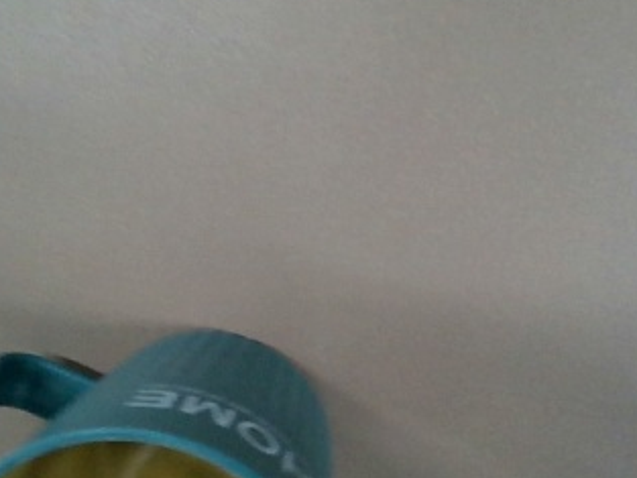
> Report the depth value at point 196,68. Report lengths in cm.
23.3 centimetres
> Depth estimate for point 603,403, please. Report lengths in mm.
241 millimetres
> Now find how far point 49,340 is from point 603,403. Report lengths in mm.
173 millimetres
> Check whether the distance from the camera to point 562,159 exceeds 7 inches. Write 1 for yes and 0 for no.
1
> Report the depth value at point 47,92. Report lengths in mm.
235 millimetres
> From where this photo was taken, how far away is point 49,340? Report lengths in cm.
24.5 centimetres
